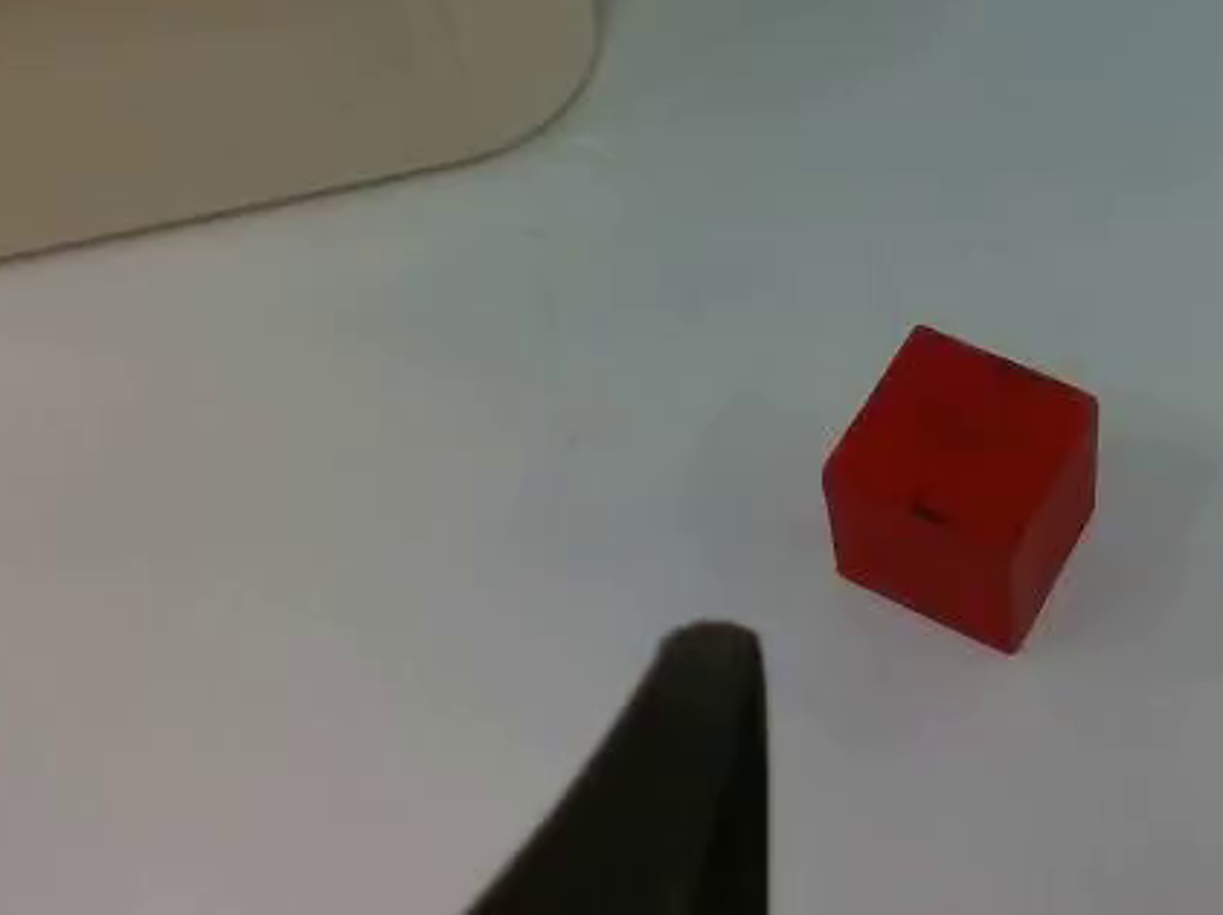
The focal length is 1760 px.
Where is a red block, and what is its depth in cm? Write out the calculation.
Location: (965, 486)
Edge pixels: (903, 603), (1019, 363)
Apparent size = sqrt((1019 - 903)**2 + (603 - 363)**2) = 267 px
Real size ~ 6.4 cm
Depth = focal length * real size / apparent size = 1760 * 6.4 / 267 = 42.2 cm
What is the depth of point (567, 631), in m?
0.434
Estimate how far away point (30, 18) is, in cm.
45.2
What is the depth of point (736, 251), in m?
0.512
